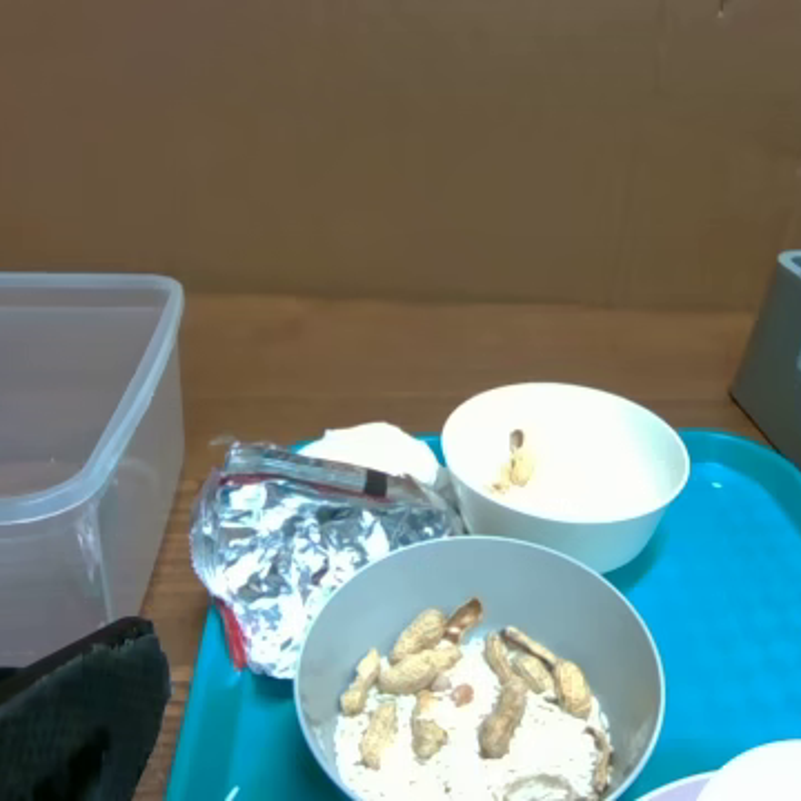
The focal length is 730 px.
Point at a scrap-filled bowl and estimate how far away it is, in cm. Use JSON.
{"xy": [546, 597], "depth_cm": 28.4}
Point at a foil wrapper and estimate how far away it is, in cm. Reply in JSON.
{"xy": [299, 519], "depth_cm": 29.0}
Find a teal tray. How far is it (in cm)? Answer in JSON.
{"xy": [759, 590], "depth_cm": 34.4}
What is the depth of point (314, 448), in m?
0.339
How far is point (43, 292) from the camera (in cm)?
34.6
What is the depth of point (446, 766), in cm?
24.1
